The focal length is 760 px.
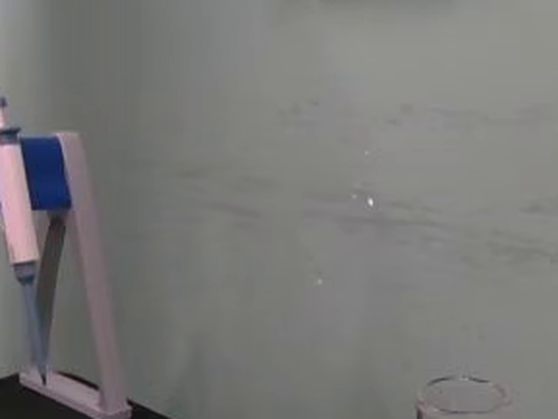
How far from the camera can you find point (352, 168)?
92.4 cm

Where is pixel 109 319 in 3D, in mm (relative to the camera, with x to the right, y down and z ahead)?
(-160, 107, 765)

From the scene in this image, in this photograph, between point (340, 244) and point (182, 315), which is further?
point (182, 315)

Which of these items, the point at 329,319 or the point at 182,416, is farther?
the point at 182,416

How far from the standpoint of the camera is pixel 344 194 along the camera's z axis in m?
0.938

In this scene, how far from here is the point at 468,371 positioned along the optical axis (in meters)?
0.828

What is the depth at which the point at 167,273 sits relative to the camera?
1225mm

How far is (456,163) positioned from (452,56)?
11.4cm

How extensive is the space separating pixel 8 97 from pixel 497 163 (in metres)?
1.059

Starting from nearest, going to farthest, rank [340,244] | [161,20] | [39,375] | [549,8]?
1. [549,8]
2. [39,375]
3. [340,244]
4. [161,20]

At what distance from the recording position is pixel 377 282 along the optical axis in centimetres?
91.2

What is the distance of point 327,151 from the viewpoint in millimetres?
951

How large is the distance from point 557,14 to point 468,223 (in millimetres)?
235

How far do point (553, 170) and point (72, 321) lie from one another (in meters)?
0.977

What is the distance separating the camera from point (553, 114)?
725 mm

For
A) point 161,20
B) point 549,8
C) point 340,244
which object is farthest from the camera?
point 161,20

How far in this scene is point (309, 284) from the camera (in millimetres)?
997

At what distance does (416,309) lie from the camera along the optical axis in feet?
2.865

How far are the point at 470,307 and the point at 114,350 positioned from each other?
371mm

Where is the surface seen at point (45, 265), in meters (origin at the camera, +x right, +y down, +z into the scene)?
(-0.234, 0.058, 0.820)

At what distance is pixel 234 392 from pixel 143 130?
0.427 meters

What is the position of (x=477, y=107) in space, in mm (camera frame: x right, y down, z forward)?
(211, -109, 788)

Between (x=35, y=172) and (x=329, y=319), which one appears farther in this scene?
(x=329, y=319)
